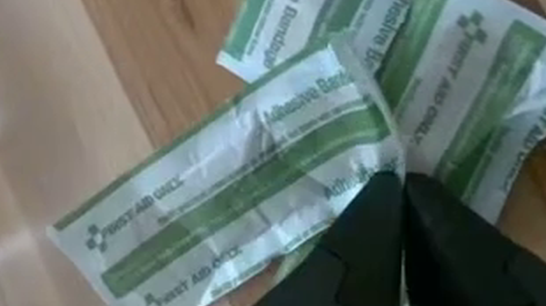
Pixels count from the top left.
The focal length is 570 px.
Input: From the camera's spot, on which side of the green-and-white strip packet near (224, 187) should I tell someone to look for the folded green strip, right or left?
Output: right
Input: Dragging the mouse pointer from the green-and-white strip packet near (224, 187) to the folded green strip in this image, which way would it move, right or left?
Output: right
